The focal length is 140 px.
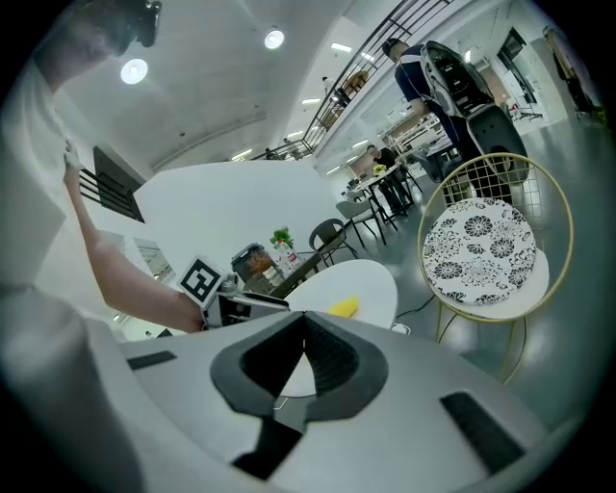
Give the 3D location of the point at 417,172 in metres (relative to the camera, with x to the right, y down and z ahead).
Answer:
(2.967, -1.887, 3.176)

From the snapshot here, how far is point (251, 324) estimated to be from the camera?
78mm

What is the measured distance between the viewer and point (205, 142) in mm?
3873

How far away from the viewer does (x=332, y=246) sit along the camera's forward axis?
77.17 inches

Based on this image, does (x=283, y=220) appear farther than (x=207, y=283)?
Yes

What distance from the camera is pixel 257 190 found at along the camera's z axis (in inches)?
114.15

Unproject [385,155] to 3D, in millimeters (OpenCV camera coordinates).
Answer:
(1386, -1549, 2188)

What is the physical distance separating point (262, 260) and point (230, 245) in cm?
173.0

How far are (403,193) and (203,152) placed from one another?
6.222 meters

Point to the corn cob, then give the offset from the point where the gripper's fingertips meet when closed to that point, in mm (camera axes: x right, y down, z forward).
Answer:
(346, 306), offset (102, 106, 230)

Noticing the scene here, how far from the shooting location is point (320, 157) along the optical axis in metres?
5.188

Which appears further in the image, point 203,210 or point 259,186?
point 259,186

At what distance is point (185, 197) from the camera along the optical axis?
2.358 m

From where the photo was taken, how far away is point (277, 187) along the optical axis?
3076mm

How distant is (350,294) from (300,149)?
6.289m

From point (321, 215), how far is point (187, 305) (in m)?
3.314

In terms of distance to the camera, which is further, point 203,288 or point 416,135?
point 416,135

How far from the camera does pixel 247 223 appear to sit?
2.733 metres
